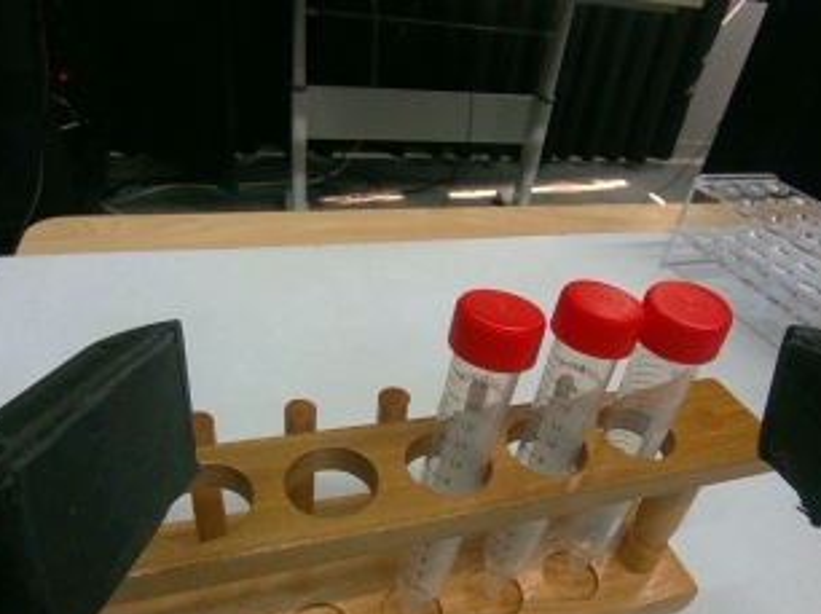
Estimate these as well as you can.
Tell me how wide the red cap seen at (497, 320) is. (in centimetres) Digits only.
1.9
